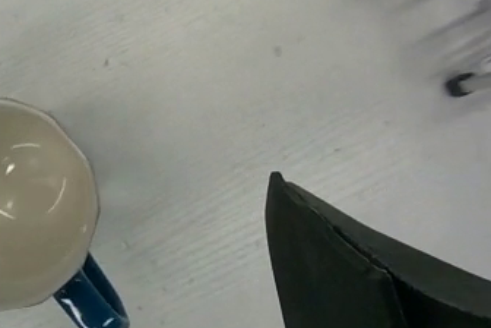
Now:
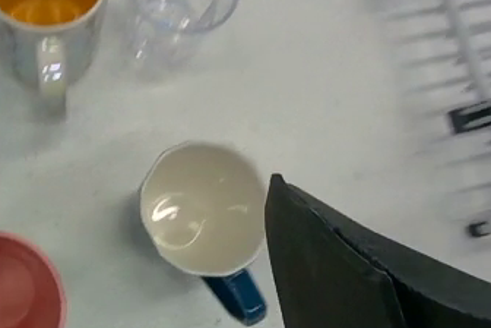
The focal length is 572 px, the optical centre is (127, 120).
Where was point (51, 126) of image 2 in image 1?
out of view
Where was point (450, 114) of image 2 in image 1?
out of view
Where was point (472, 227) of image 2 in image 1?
[452, 84]
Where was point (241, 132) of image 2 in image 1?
[102, 30]
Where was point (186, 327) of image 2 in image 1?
hidden
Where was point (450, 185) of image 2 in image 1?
[416, 29]
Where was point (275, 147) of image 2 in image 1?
[154, 39]
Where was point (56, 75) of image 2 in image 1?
out of view
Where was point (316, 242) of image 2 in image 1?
on the gripper
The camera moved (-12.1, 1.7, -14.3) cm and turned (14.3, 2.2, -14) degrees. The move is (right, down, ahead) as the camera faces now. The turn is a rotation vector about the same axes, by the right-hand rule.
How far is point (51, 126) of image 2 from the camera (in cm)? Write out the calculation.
Same point in image 1: out of view, so can't triangulate
Depth ≈ 46.2 cm
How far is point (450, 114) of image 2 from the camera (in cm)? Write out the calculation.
Same point in image 1: out of view, so can't triangulate
Depth ≈ 44.9 cm
